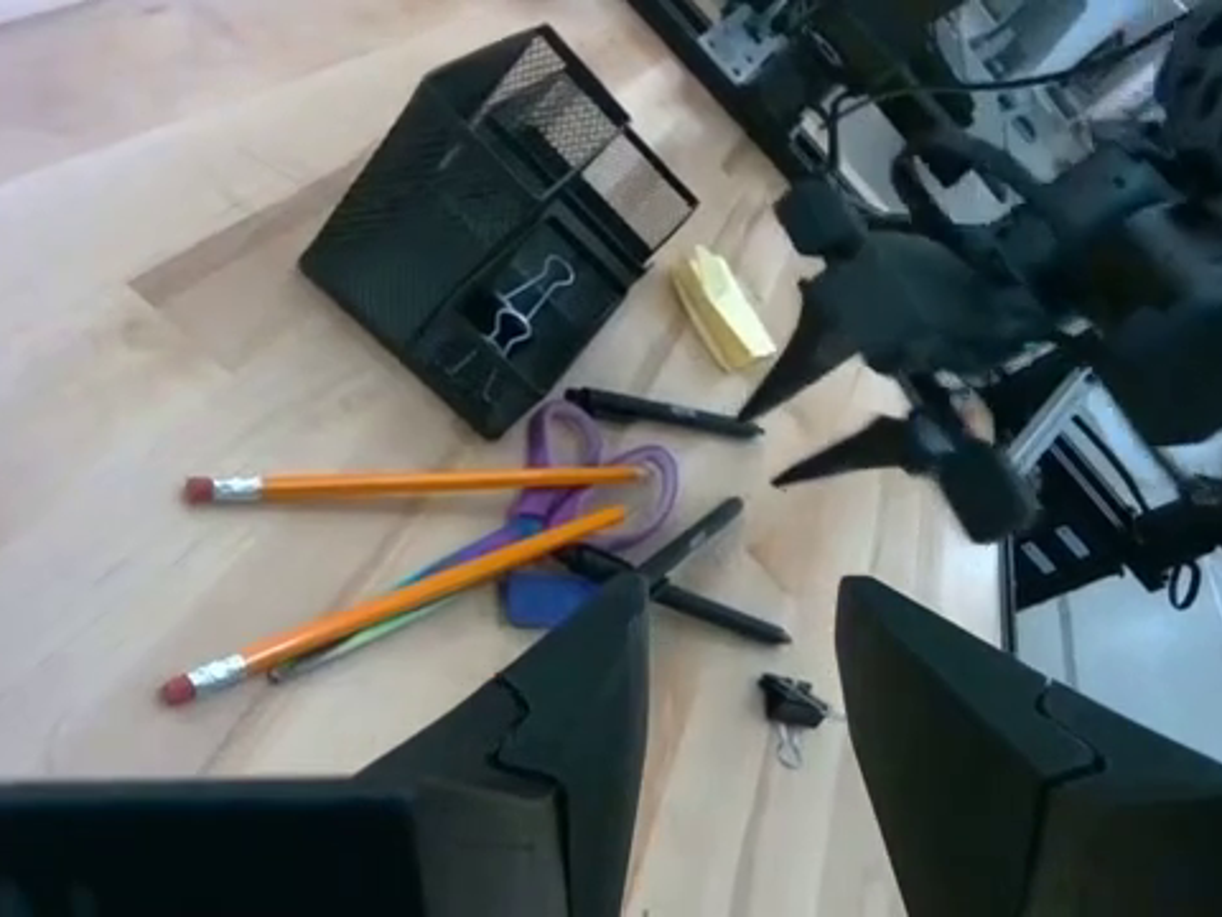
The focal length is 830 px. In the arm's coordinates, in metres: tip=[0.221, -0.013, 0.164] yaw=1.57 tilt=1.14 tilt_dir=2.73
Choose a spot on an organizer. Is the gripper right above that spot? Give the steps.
Organizer: pixel (436, 227)
Going straight down, the gripper lands at: (293, 829)
Offset right in the picture: about -0.010 m, after correcting for the viewing angle (in raw pixels, the point is right of the landing spot)
Offset up in the picture: about 0.209 m
Picture right, in the arm's axes = (cos(yaw), sin(yaw)) = (cos(1.57), sin(1.57)) = (0.001, 1.000)
Picture up, in the arm's axes = (-sin(yaw), cos(yaw)) = (-1.000, 0.001)
Move = offset right * picture right + offset up * picture up = -0.010 * (0.001, 1.000) + 0.209 * (-1.000, 0.001) = (-0.209, -0.010) m
Target = tip + move = (0.221, -0.013) + (-0.209, -0.010) = (0.012, -0.023) m
Length of the move = sqrt((-0.209)^2 + (-0.010)^2) = 0.209 m
Lined up (within 0.02 m)? 0.209 >= 0.02, so no
